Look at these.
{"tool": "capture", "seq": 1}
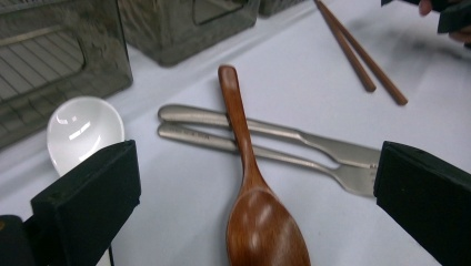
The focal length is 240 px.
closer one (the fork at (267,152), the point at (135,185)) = the point at (135,185)
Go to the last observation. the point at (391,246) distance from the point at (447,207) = 4.1 inches
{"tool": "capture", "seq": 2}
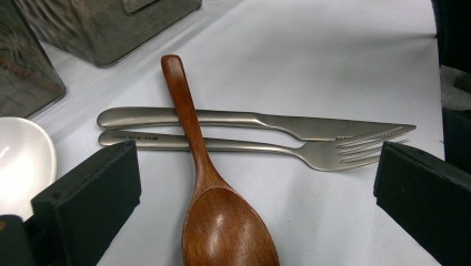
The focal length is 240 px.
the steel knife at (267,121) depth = 6.8 inches
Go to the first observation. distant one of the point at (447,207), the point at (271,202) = the point at (271,202)
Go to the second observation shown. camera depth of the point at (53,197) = 2.2 inches
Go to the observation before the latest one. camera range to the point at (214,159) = 6.5 inches
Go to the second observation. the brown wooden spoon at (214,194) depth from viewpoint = 4.9 inches
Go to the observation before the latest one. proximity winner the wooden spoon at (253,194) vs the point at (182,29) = the wooden spoon at (253,194)
